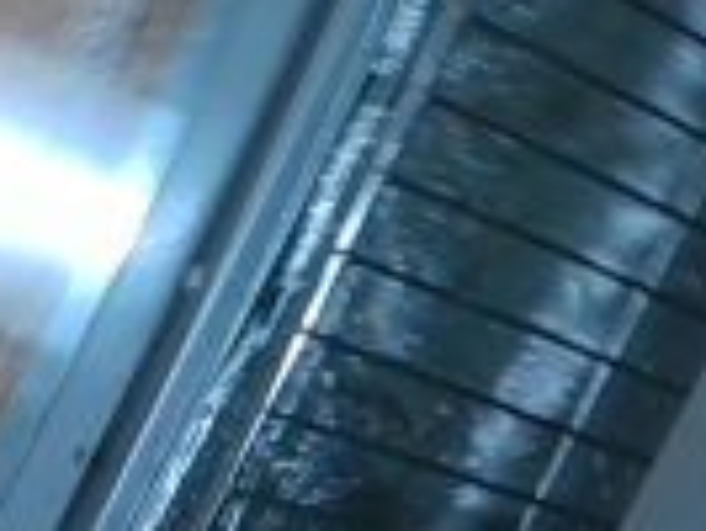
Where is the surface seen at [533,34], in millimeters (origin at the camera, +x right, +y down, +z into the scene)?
(44, -57, 395)

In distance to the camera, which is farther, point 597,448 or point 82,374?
point 597,448

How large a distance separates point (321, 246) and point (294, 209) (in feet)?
0.046

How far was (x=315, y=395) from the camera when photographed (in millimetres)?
407

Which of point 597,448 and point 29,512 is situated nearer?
point 29,512

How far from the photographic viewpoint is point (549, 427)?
438mm

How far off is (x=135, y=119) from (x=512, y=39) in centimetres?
11.0

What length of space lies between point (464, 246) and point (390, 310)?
0.082 ft

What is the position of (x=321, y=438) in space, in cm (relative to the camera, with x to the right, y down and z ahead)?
(-0.8, 4.4, 41.3)

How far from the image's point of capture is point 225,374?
0.387 m

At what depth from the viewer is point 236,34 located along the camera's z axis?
37.3 cm

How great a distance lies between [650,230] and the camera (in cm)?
42.8

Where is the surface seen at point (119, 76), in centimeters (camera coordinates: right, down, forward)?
(-6.1, -5.0, 43.8)

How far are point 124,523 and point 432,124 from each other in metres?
0.118

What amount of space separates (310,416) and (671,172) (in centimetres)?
11.4

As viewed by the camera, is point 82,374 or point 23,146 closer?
point 82,374

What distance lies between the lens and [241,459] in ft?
1.317

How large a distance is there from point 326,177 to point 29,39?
9.7 cm

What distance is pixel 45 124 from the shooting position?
435mm

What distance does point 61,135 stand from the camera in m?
0.438

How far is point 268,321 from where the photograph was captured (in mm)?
387
